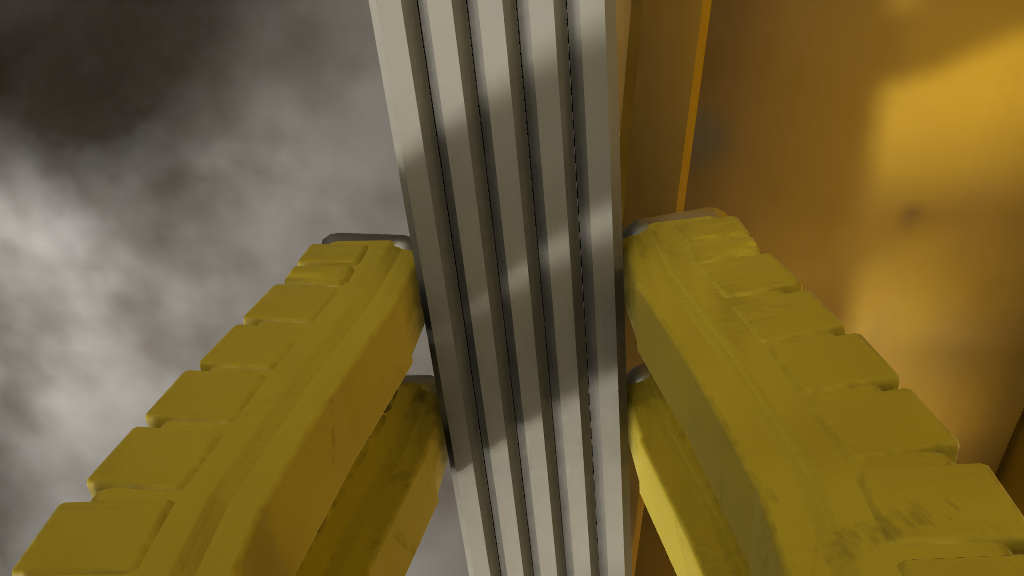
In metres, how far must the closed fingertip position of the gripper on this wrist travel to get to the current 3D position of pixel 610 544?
0.043

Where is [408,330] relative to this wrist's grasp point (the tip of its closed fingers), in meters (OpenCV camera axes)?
(-0.020, -0.004, -0.018)

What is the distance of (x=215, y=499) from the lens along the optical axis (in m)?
0.088

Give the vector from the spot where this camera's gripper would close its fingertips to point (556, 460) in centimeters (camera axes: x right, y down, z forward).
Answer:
(0.5, 2.3, 1.1)

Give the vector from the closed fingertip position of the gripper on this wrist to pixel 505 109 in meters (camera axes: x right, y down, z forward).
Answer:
(-0.004, -0.035, -0.033)

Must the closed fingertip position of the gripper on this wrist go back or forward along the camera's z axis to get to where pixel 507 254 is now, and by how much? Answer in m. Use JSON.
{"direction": "back", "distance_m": 0.022}

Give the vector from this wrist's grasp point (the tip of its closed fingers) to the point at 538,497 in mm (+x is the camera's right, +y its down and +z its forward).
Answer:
(2, 28, 4)

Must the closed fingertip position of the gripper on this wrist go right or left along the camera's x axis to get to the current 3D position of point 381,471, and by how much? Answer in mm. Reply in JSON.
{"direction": "left", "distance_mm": 25}

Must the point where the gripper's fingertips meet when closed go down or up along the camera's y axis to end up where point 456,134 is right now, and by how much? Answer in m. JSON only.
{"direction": "up", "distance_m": 0.032}

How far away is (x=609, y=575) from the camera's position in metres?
0.160

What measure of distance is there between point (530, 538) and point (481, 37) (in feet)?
0.318

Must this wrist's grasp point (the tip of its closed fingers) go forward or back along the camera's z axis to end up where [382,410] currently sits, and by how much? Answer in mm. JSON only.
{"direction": "back", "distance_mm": 28}

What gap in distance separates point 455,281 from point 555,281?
0.016m

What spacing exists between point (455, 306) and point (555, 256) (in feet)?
0.062

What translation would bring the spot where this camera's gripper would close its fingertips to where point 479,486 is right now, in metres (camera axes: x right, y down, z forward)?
(-0.009, 0.026, 0.004)

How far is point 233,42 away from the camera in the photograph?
0.753ft

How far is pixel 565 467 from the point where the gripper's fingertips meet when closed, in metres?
0.023

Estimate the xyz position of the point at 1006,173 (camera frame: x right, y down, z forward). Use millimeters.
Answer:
(136, -31, 224)

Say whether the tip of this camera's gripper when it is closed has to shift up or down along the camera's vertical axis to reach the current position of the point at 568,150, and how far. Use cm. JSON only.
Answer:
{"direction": "up", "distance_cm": 3.0}

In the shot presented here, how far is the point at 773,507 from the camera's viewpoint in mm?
80
